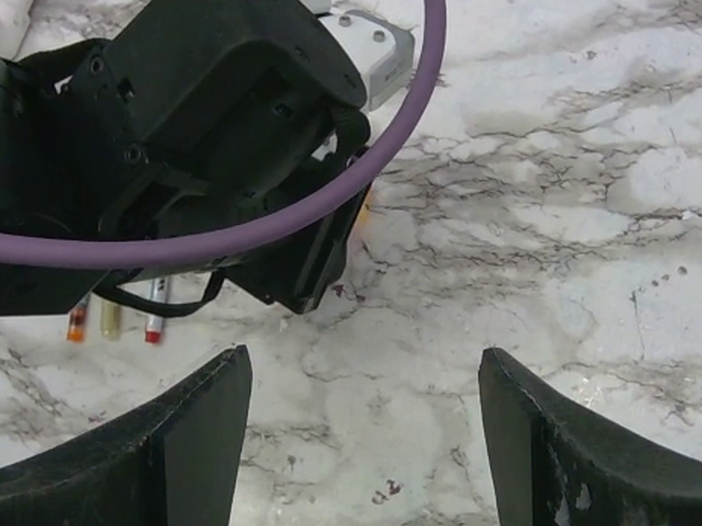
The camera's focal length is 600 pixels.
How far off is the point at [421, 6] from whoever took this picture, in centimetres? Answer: 46 centimetres.
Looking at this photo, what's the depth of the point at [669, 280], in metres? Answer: 0.36 metres.
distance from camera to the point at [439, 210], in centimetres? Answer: 41 centimetres.
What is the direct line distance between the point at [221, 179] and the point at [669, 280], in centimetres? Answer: 30 centimetres.
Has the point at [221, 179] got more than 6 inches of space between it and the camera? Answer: Yep.
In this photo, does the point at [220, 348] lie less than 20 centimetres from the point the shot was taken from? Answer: Nope.
